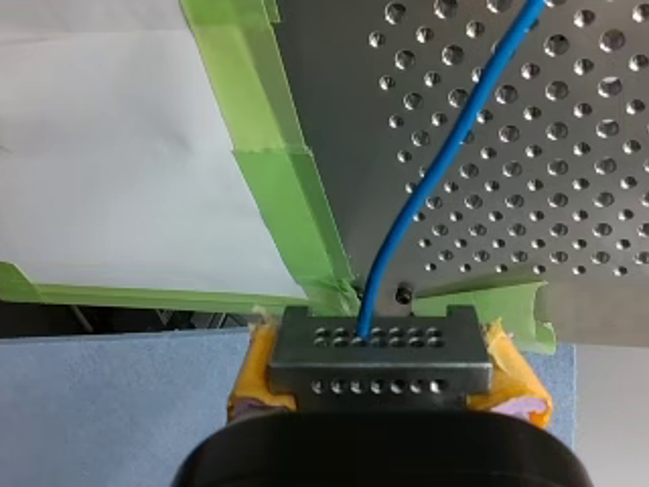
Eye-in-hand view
(1) How far back from the lens is the spot at pixel x=215, y=402? Reply in plain English.
Solution: 49.2 centimetres.
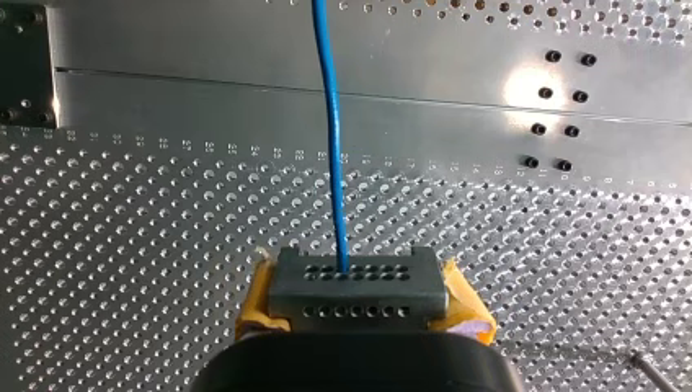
(2) How far back from the lens is the spot at pixel x=304, y=172? Reply in plain English.
Solution: 44.4 centimetres.
